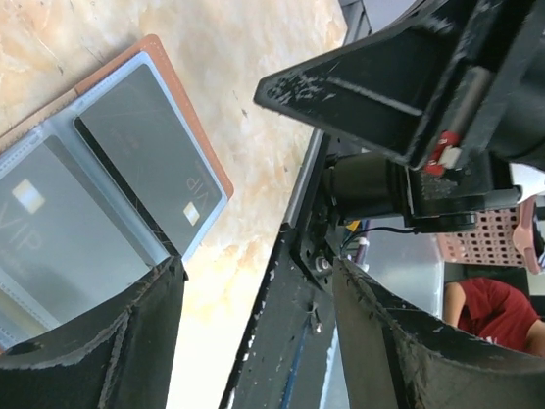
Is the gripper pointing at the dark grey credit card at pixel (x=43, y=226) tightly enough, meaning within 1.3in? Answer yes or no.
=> no
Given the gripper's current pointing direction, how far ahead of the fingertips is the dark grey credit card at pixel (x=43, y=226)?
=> Looks like 0.6in.
